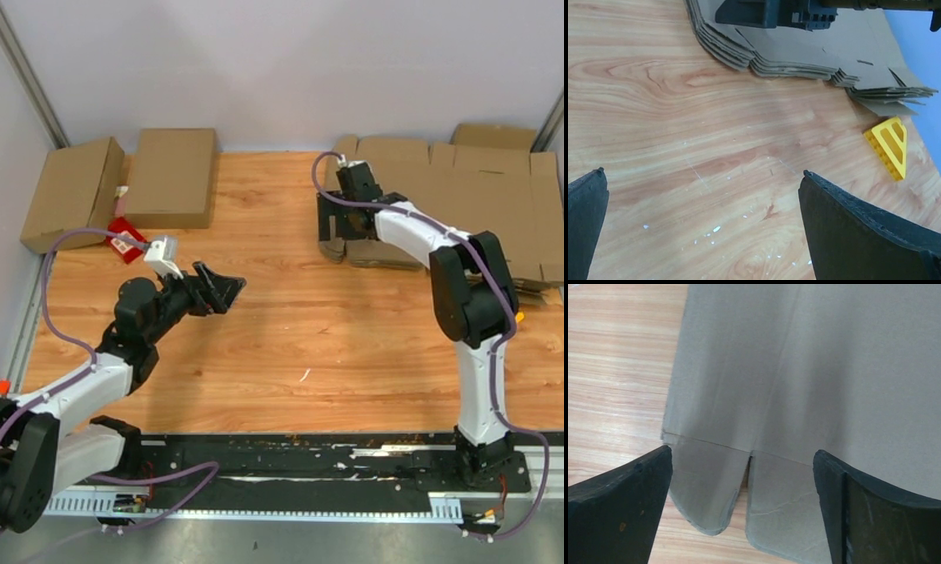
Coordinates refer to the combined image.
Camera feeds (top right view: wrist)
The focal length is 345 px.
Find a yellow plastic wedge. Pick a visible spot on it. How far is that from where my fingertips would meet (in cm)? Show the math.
Where the fingertips would meet: at (703, 178), depth: about 14.9 cm
Yellow plastic wedge: at (890, 147), depth: about 56.1 cm
Ahead = object depth - fingertip depth = 56.1 - 14.9 = 41.2 cm
Right of the fingertips: about 30.3 cm
Down from the fingertips: about -0.3 cm
Total distance = sqrt(ahead^2 + right^2 + down^2) = sqrt(41.2^2 + 30.3^2 + (-0.3)^2) = 51.1 cm
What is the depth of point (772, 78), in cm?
45.2
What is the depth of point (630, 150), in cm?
28.7
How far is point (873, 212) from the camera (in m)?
0.10
